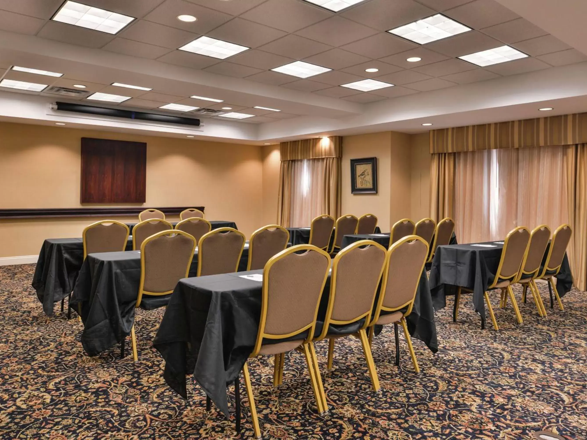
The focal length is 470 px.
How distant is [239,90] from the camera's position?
22.5ft

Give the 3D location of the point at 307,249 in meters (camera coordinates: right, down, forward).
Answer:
(0.08, 0.16, 2.59)

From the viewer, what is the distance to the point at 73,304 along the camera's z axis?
13.3ft

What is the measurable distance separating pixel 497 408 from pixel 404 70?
182 inches

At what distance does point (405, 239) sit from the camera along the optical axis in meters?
3.16

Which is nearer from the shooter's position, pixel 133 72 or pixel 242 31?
pixel 242 31

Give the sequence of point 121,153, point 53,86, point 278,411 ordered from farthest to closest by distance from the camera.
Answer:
1. point 121,153
2. point 53,86
3. point 278,411

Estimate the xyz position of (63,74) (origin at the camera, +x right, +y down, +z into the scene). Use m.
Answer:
(-2.93, -1.86, 6.01)

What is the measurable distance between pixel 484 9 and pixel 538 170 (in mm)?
4289

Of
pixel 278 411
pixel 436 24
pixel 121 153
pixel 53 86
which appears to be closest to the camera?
pixel 278 411

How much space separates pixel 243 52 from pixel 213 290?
12.6ft

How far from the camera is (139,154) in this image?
401 inches

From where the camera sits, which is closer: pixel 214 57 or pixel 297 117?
pixel 214 57

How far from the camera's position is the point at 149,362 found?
3.57m

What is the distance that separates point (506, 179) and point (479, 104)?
1883 mm

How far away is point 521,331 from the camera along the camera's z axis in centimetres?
460

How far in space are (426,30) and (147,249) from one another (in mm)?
3515

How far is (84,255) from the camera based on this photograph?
494 centimetres

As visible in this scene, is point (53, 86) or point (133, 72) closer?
point (133, 72)

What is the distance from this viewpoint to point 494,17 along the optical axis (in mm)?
4388

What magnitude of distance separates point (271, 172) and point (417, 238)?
29.8ft

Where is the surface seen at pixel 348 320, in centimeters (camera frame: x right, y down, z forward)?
(35, 63, 294)

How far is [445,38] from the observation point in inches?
197
